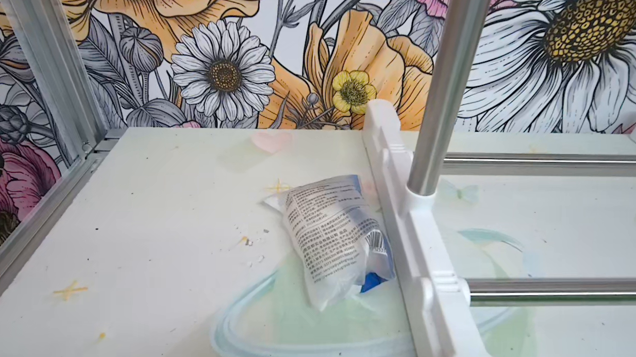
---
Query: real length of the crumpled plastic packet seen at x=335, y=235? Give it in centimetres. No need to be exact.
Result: 10 cm
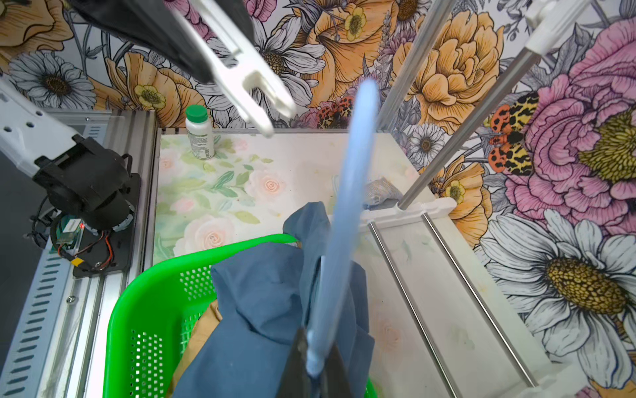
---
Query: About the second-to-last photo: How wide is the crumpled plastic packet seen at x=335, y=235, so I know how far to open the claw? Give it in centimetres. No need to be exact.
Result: 7 cm
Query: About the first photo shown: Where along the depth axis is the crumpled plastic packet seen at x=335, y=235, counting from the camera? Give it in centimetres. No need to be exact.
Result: 28 cm
